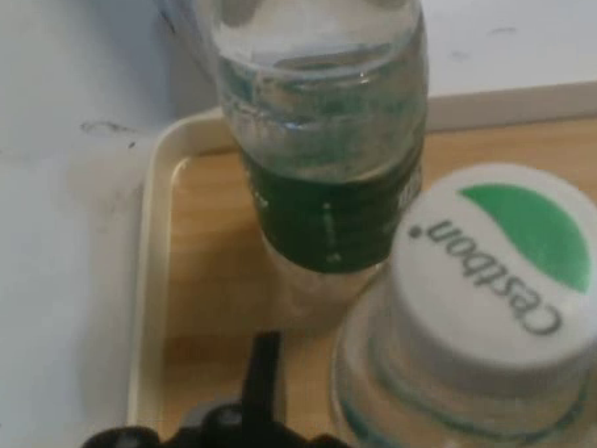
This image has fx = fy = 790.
Does pixel (146, 51) or pixel (433, 172) sit farther from the camera?
Of the two, pixel (146, 51) and pixel (433, 172), the farther is pixel (146, 51).

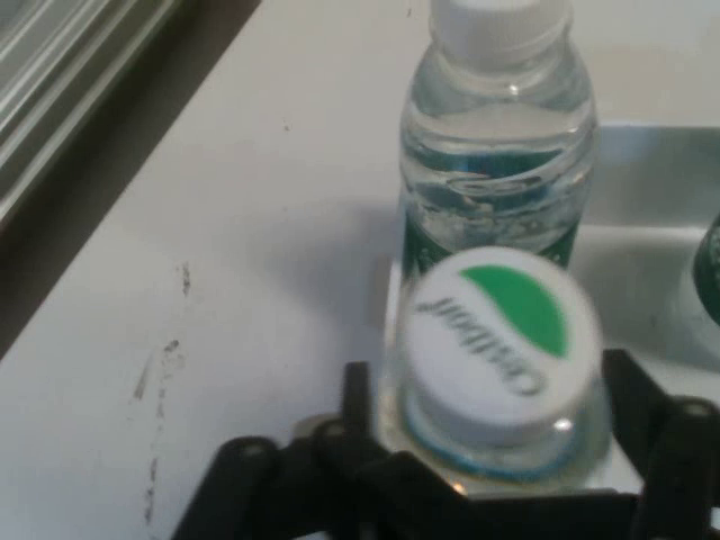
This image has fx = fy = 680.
Does pixel (446, 394) or pixel (530, 66) sit farther from the camera?
Of the two, pixel (446, 394) and pixel (530, 66), the farther is pixel (530, 66).

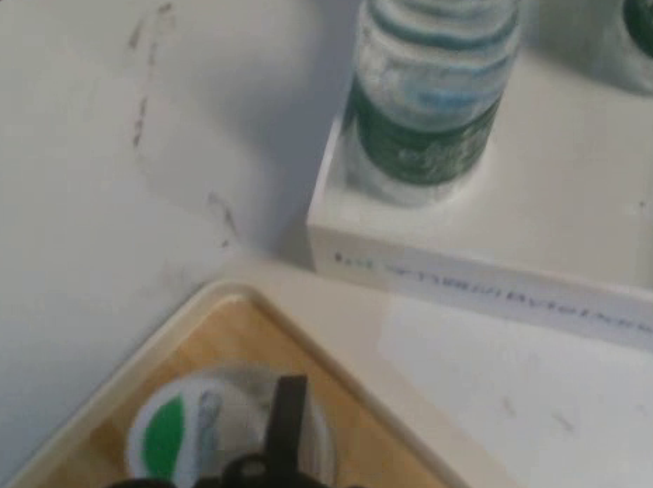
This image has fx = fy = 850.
Does pixel (280, 4) or pixel (372, 121) sit farther from the camera?
Of the two, pixel (280, 4) and pixel (372, 121), the farther is pixel (280, 4).

